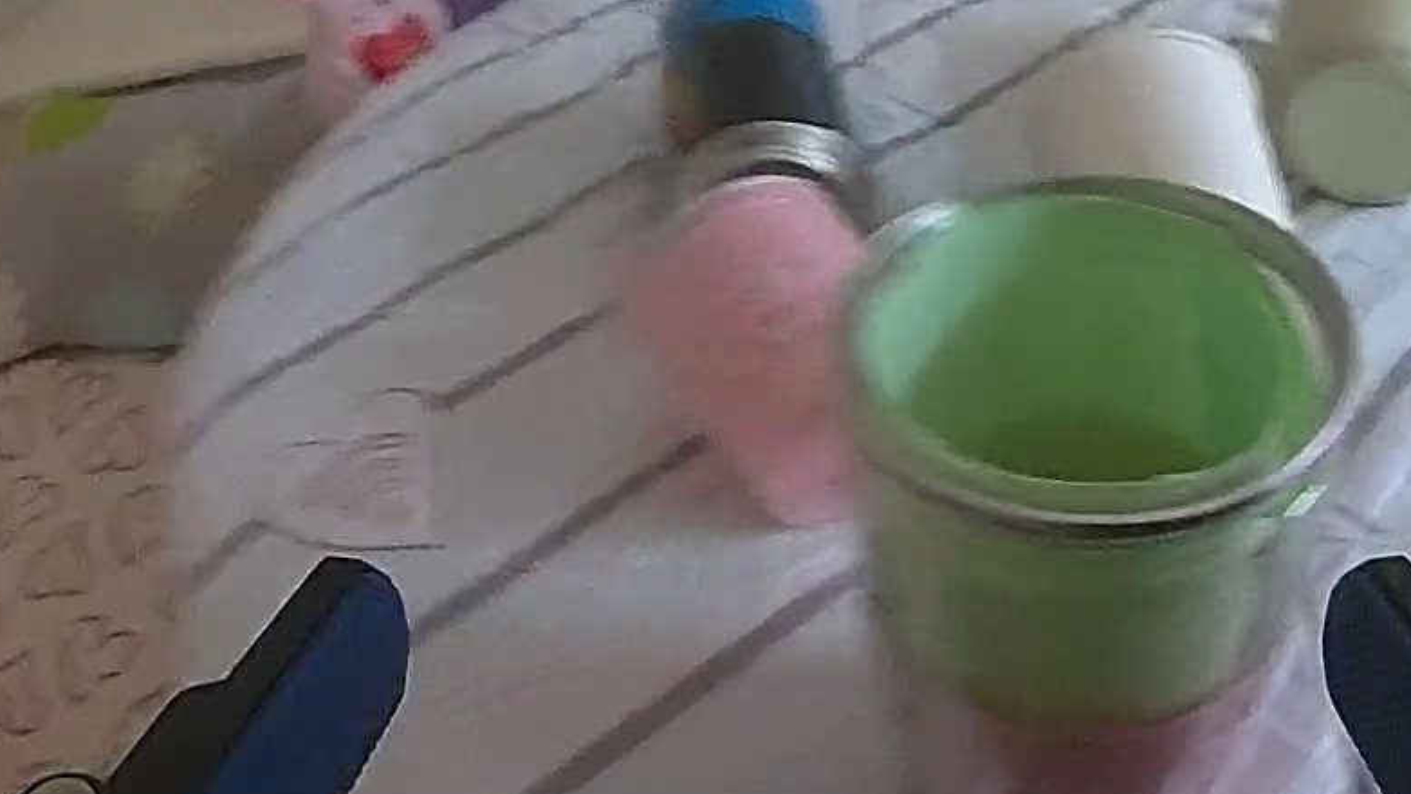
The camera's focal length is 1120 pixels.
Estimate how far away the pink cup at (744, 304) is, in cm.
28.1
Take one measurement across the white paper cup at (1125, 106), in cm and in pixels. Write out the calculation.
True size ≈ 7.0 cm
Endpoints: (1029, 88), (1267, 133)
Size in pixels = √((1267 − 1029)² + (133 − 88)²) = 242 px
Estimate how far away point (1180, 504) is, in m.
0.112
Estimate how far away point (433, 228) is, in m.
0.388
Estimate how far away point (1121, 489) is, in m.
0.115
